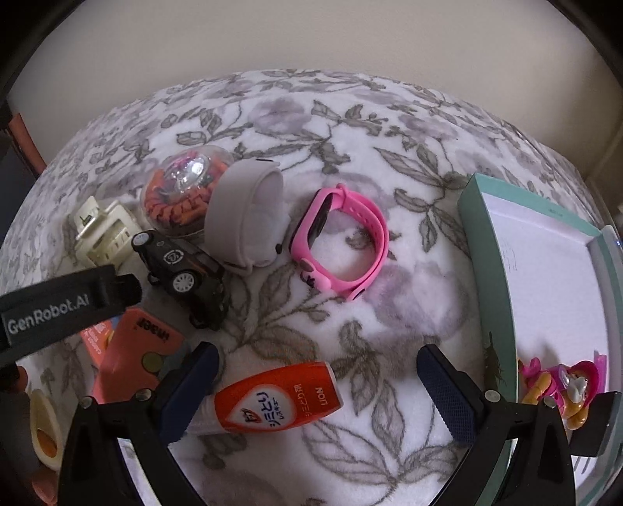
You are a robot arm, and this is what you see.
A gripper closing on the pink watch needs an opening of about 4.7 centimetres.
In camera coordinates, the pink watch has a depth of 13.1 centimetres.
